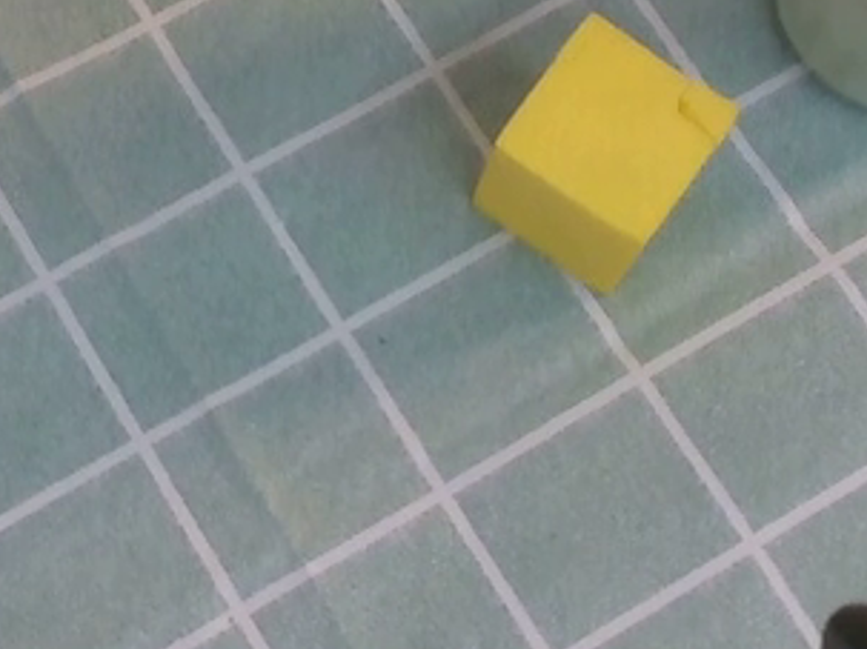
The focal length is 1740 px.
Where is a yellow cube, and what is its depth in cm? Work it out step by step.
Location: (616, 132)
Endpoints: (534, 248), (663, 63)
Size in pixels = sqrt((663 - 534)^2 + (248 - 63)^2) = 226 px
True size: about 4.6 cm
Depth = focal length * true size / size in pixels = 1740 * 4.6 / 226 = 35.4 cm
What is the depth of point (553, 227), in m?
0.346
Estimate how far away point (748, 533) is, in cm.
34.9
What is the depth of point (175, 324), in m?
0.357
